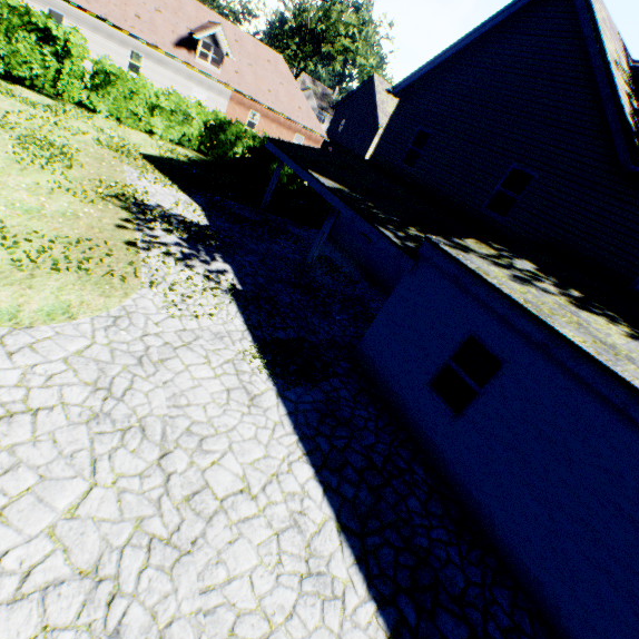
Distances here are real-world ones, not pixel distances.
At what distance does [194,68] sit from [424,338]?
105 feet

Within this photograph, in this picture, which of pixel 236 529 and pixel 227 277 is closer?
pixel 236 529

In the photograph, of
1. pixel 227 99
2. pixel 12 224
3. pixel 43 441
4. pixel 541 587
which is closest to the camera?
pixel 43 441

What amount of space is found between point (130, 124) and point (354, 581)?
2085cm

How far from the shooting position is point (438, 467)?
7.07 meters

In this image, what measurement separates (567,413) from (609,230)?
263 inches

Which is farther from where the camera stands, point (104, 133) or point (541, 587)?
point (104, 133)

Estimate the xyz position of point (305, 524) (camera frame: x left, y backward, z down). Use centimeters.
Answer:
(20, -482, 281)

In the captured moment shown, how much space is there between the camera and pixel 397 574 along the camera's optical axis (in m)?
4.86

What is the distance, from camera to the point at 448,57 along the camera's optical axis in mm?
13876

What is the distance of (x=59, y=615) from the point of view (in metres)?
3.04

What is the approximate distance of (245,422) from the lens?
5.80 meters

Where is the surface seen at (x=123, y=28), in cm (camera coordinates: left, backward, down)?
(1421, -2566, -2099)

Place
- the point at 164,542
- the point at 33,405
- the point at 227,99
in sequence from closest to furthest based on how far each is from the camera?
the point at 164,542, the point at 33,405, the point at 227,99

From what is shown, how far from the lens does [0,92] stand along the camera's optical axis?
13313 millimetres

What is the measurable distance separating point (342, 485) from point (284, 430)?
129 cm

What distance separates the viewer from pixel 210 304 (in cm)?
818

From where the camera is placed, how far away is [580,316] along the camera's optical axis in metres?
6.39

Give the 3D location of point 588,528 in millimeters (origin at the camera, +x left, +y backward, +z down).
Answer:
(-3819, -5122, 2975)

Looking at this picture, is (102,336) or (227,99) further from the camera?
(227,99)

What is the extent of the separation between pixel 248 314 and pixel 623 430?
23.3ft

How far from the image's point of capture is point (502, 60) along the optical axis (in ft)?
41.0

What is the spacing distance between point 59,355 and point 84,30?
3152cm
